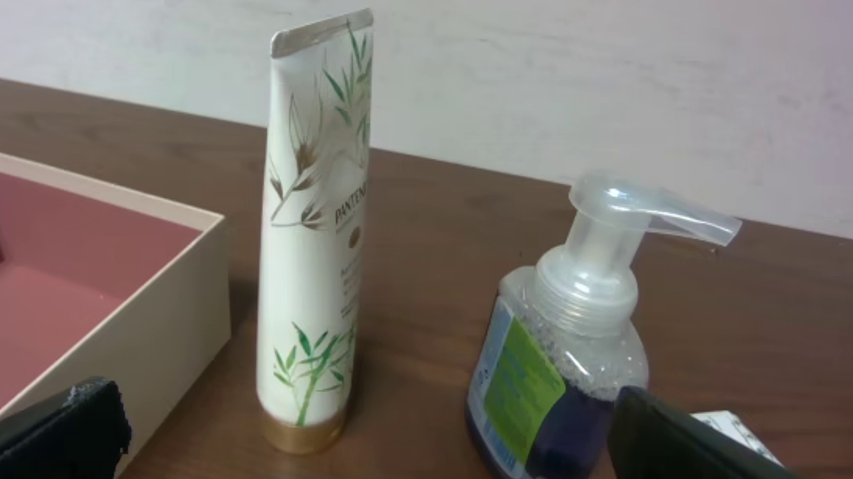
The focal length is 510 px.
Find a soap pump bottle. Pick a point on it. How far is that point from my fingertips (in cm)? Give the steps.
Where the fingertips would meet: pixel (358, 425), depth ≈ 9.5 cm
Soap pump bottle: pixel (563, 353), depth ≈ 20.4 cm
Ahead = object depth - fingertip depth = 20.4 - 9.5 = 10.9 cm
Right of the fingertips ≈ 8.2 cm
Down from the fingertips ≈ 1.1 cm
Total distance = √(ahead² + right² + down²) = √(10.9² + 8.2² + 1.1²) = 13.7 cm
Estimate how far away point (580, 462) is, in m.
0.222
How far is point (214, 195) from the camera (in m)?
0.481
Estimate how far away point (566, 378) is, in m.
0.203
